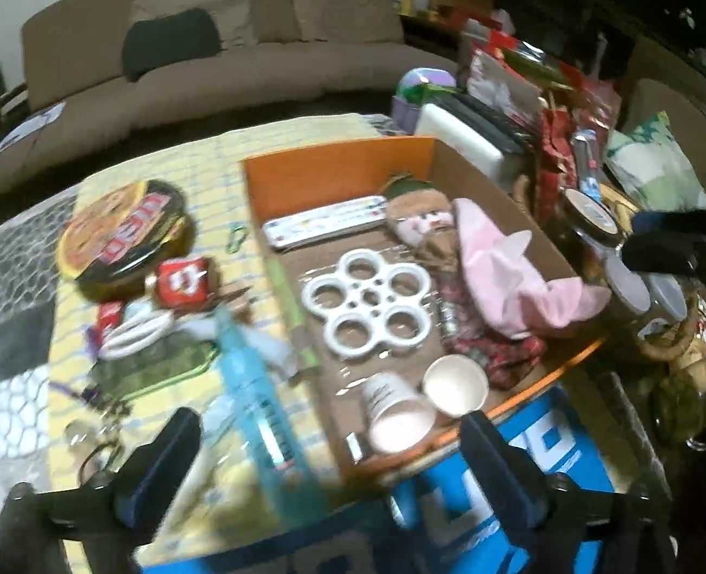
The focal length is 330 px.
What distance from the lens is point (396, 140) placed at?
362mm

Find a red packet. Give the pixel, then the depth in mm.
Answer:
(184, 281), 266 mm

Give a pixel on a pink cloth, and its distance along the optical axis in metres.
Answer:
[517,276], 0.269 metres

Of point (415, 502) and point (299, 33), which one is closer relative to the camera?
point (415, 502)

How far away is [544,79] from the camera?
41.3cm

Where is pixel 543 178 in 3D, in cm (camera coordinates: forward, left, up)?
(38.0, -25.6, 14.9)

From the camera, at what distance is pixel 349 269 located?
12.85 inches

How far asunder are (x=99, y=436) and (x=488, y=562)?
1.027 feet

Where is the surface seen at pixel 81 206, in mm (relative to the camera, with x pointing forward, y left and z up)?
(380, 414, 137)

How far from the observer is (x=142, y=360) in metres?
0.218

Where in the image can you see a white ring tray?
(365, 303)

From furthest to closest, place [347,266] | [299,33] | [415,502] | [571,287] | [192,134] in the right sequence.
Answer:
1. [299,33]
2. [192,134]
3. [347,266]
4. [571,287]
5. [415,502]

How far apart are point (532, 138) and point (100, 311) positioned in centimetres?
58.5

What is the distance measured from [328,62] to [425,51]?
0.588 metres

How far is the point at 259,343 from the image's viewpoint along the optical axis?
0.250 meters

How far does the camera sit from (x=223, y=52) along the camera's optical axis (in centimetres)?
97.3

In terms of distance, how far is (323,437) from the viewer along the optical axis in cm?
23.8

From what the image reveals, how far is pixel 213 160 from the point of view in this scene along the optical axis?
0.454 meters

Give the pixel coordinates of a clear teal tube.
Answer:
[252, 389]

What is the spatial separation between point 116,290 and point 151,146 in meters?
0.776

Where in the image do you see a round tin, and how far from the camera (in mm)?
(122, 238), 282 mm

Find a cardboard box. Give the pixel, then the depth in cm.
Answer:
(338, 167), 35.6 cm

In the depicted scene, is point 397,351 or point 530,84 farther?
point 530,84
